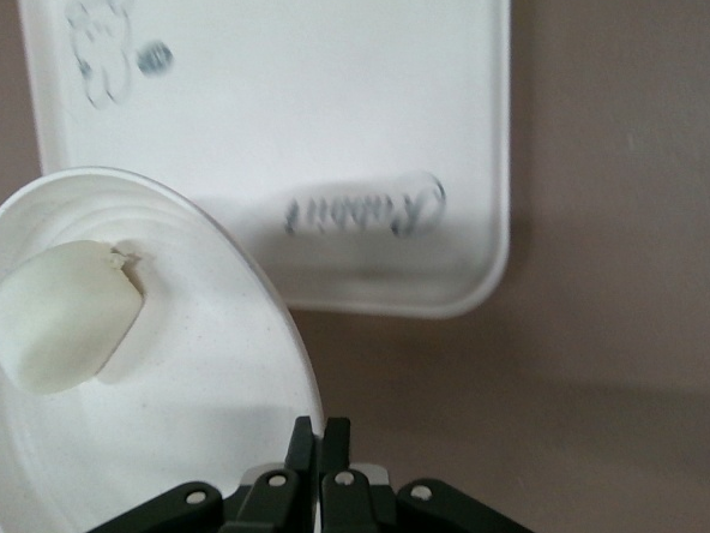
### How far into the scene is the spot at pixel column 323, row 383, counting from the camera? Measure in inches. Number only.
10.1

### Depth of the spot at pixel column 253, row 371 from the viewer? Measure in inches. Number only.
6.7

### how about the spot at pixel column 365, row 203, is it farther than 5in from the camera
Yes

